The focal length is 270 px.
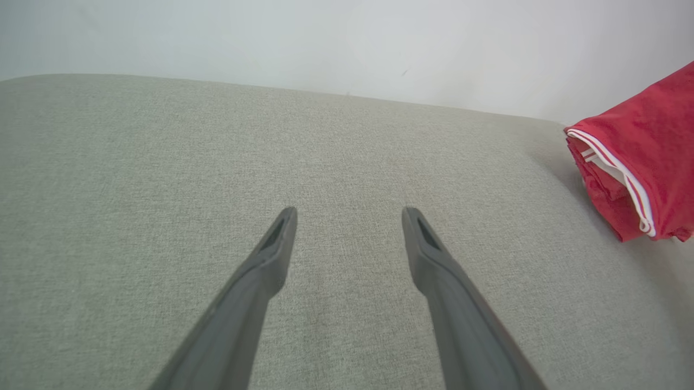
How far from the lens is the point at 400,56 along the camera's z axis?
55.6cm

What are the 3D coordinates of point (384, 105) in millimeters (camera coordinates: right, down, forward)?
(62, -129, 415)

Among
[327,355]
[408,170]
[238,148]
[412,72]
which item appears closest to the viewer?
[327,355]

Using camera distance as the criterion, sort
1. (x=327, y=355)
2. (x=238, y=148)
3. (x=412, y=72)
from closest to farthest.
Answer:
(x=327, y=355) → (x=238, y=148) → (x=412, y=72)

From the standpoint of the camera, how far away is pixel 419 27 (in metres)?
0.523

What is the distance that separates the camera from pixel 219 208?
0.205 meters

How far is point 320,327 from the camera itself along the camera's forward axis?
166 millimetres

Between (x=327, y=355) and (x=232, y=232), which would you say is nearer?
(x=327, y=355)

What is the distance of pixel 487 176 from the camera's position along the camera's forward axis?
315 millimetres

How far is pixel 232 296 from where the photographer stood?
0.224 ft

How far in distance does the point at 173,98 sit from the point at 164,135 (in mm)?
77

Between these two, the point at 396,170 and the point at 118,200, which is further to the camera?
the point at 396,170

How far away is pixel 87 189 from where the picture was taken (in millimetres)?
195

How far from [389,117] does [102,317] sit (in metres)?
0.355

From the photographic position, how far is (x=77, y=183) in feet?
0.647

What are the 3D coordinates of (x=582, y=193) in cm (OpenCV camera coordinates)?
(32.7, 0.8, 34.9)

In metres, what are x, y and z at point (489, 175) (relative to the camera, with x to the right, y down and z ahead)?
(0.177, -0.014, 0.318)

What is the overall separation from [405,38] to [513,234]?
1.469ft

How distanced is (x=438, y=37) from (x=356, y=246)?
531mm

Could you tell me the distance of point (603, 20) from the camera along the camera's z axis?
0.588m

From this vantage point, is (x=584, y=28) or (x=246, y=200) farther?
(x=584, y=28)

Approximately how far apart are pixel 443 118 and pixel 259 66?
1.177ft

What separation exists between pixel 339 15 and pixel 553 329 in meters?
0.541
